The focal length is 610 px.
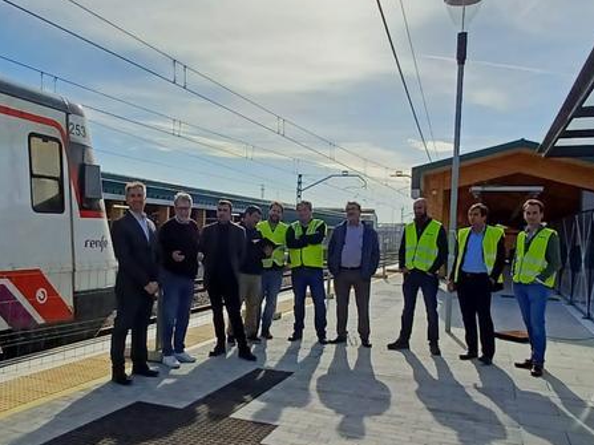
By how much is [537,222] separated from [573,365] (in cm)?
165

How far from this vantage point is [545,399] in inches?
218

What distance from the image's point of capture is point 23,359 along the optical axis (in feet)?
19.5

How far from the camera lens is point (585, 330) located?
9.71 meters

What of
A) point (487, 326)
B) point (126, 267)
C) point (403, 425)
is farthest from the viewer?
point (487, 326)

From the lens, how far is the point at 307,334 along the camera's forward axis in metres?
8.46

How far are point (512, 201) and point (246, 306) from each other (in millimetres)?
16842

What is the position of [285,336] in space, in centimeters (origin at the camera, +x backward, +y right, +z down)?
(-824, -18, 156)

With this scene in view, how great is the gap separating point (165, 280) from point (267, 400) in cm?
192

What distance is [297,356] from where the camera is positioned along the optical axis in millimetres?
6914

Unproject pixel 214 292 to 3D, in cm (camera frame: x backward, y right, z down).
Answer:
(-670, -93, 79)

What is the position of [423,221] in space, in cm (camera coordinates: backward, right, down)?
(-747, 146, 0)

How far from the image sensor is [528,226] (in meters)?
6.89

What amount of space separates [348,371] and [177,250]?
7.04ft

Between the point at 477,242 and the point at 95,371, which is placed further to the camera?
the point at 477,242

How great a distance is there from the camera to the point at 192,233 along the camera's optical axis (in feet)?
20.6

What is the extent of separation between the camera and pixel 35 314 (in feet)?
22.2

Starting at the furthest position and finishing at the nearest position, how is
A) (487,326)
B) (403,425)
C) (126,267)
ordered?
1. (487,326)
2. (126,267)
3. (403,425)

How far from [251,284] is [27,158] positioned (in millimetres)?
3096

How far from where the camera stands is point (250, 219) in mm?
7949

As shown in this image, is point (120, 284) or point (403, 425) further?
point (120, 284)

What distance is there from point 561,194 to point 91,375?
59.9 ft

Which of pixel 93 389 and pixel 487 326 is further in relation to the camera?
pixel 487 326
